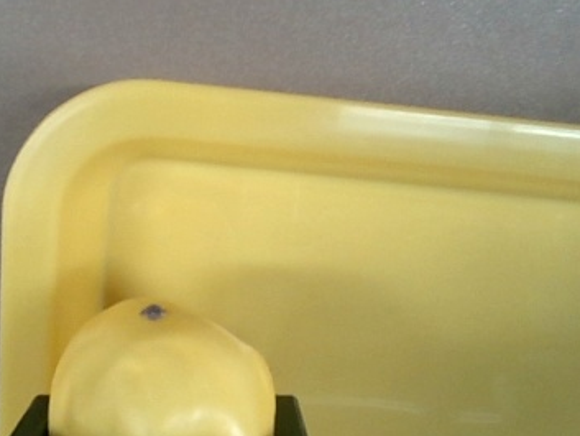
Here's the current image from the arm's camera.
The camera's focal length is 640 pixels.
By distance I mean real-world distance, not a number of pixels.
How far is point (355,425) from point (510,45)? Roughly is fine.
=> ~12 centimeters
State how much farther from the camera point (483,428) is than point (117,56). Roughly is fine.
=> ~4 centimeters
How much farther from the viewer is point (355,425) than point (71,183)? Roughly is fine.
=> ~5 centimeters
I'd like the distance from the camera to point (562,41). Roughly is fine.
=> ~19 centimeters
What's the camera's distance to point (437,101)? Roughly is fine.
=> ~19 centimeters
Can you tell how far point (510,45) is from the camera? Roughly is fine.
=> ~19 centimeters
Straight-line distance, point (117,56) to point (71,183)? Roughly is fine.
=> ~4 centimeters
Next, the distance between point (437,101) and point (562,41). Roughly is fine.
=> ~4 centimeters
